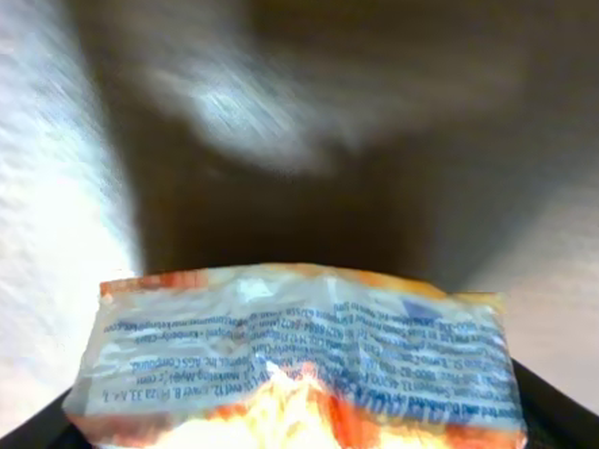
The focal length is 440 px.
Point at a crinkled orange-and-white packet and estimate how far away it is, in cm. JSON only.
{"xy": [302, 353], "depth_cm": 6.4}
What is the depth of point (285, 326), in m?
0.07
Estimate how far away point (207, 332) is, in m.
0.07
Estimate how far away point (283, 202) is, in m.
0.08
